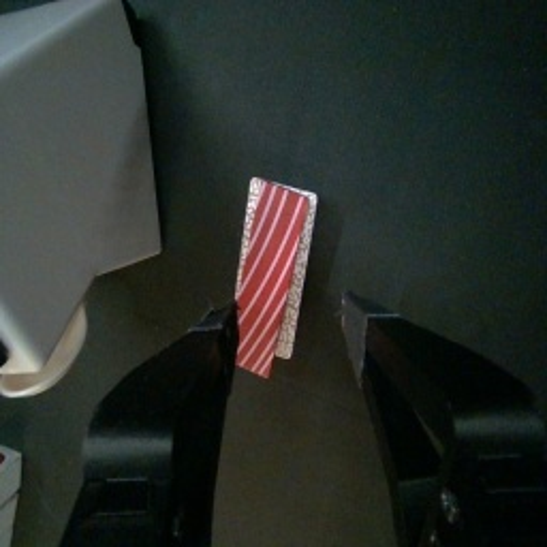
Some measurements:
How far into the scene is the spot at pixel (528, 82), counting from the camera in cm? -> about 17.9 centimetres
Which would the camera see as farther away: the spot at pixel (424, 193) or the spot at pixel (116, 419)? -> the spot at pixel (424, 193)
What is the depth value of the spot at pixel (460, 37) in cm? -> about 18.1 centimetres
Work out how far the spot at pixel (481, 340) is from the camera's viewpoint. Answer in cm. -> about 19.6 centimetres
